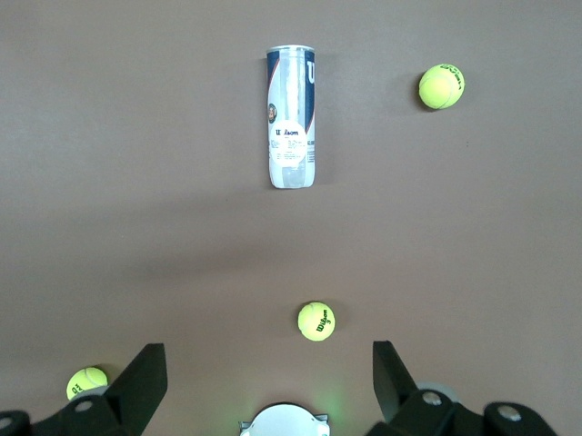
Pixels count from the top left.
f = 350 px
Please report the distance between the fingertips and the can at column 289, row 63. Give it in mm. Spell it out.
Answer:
Four hundred forty-seven millimetres
